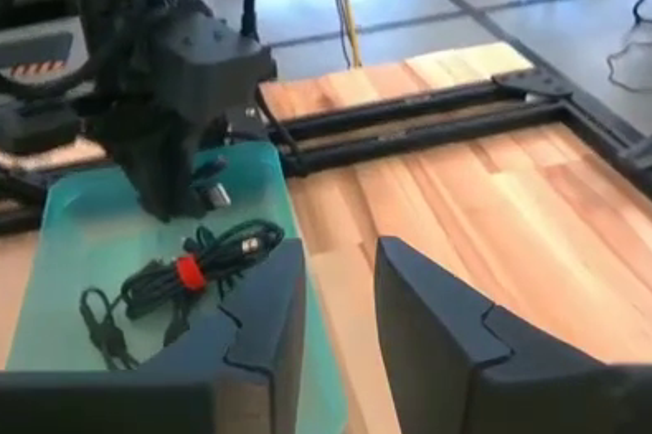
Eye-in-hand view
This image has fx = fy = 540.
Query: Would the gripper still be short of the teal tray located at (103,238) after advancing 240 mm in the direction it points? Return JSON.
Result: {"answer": true}
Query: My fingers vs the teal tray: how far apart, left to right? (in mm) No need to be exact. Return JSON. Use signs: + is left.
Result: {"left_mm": 174}
